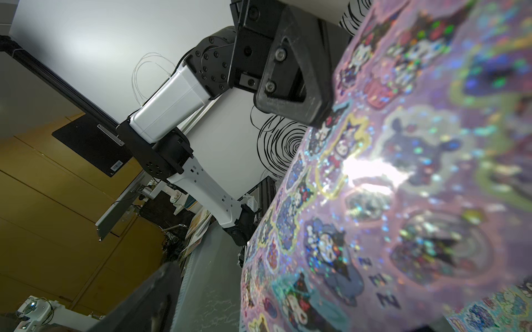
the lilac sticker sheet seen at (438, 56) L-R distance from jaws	Right: 46 mm.
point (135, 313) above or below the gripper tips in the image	Below.
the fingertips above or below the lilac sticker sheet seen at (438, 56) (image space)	Below.
